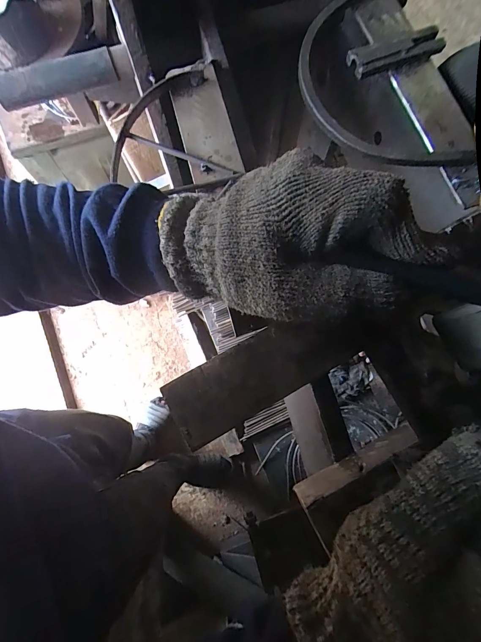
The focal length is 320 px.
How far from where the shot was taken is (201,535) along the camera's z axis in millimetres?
1082

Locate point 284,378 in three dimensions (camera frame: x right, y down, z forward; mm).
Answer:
(31, 40, 229)

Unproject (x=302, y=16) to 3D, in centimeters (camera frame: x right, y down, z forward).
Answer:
(7.7, -37.7, 40.3)

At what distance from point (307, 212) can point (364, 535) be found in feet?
0.507

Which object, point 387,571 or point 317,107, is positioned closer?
point 387,571

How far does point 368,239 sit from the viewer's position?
0.155 metres

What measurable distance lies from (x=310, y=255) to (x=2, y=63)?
1.911 ft

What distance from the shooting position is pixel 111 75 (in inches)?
15.12

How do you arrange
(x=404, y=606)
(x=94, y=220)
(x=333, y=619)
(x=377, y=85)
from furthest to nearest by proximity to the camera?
(x=377, y=85) > (x=94, y=220) > (x=333, y=619) > (x=404, y=606)

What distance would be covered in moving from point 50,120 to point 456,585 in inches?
43.58

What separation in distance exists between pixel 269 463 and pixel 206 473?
1.285 feet

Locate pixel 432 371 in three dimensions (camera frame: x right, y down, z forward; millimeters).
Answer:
(129, 34, 218)

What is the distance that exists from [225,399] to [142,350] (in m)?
1.076

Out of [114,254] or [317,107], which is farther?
[317,107]

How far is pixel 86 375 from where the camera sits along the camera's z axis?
1223 mm

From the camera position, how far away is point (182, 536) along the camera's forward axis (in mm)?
1082

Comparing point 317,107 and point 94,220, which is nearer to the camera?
point 94,220

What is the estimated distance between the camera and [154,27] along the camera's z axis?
38.9 cm

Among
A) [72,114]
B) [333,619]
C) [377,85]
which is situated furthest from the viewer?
[72,114]

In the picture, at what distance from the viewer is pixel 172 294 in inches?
49.84

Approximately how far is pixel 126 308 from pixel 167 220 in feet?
3.746

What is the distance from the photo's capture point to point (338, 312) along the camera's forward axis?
165 millimetres

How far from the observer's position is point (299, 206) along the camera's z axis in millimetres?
150
